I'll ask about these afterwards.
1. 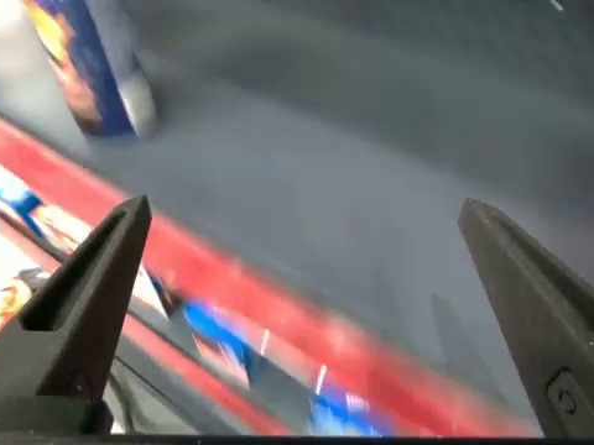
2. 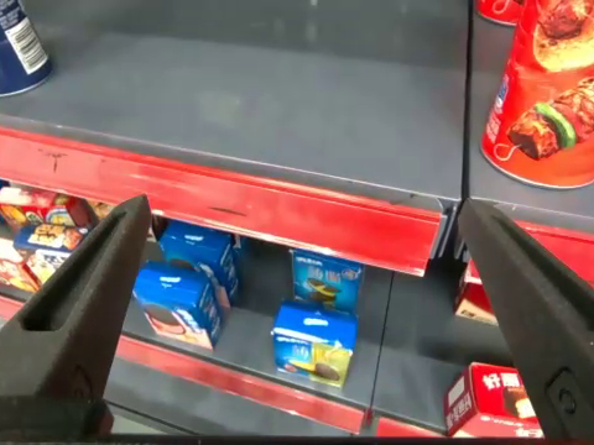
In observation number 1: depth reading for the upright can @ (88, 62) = 271 millimeters.
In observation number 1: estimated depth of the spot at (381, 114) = 356 millimeters.
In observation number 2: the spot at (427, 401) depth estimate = 576 millimeters.
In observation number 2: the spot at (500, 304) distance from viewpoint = 103 millimeters.
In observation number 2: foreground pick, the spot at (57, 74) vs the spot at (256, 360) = The spot at (57, 74).
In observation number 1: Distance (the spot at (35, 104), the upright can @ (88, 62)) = 122 millimeters.
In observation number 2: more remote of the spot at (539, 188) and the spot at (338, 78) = The spot at (338, 78).
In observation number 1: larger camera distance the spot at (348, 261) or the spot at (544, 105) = The spot at (544, 105).
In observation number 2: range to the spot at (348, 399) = 577 millimeters.
